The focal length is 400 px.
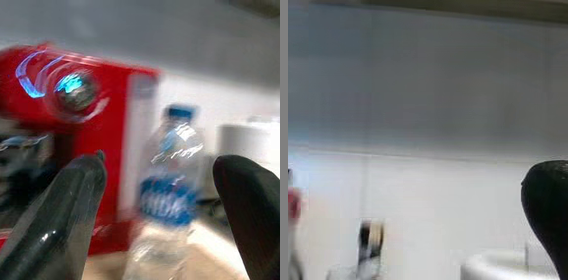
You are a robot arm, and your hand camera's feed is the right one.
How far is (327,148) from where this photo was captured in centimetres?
58.9

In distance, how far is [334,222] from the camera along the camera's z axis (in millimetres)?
565

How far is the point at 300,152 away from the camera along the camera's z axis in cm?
58.0

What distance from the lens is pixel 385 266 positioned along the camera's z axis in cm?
56.4

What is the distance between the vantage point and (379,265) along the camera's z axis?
47.3 cm

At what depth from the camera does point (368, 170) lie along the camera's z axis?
0.593m

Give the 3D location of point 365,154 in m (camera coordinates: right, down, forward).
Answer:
(-0.096, 0.023, 0.597)

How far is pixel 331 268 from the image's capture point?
550mm

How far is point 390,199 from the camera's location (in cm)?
59.0

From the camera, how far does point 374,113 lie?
0.614 metres
